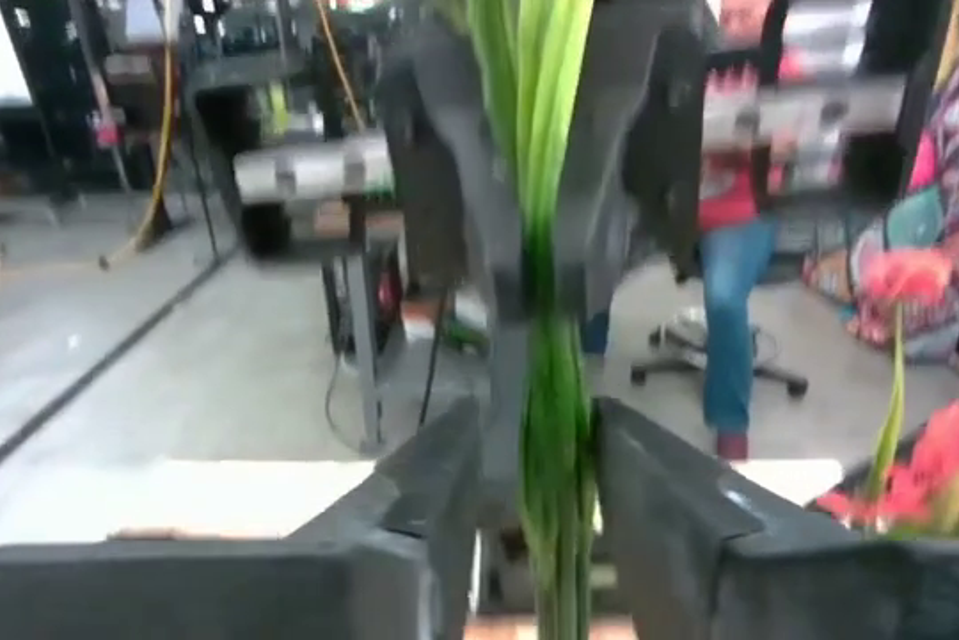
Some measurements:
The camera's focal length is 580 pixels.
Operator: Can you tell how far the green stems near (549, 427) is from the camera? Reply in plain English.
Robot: Looking through the camera, the green stems near (549, 427) is about 103 mm away.
